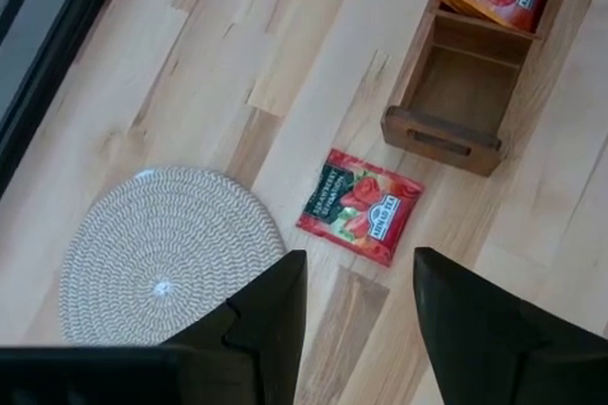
If you sort the red sachet at x=363, y=199 and the white woven disc at x=176, y=240 by negative x ascending, which is at index 0, the red sachet at x=363, y=199 or the white woven disc at x=176, y=240?
Options: the red sachet | the white woven disc
the red sachet
If the white woven disc at x=176, y=240 were pushed directly away from the centre of the photo, which way would it move in the image, right or left?
Options: left | right
left
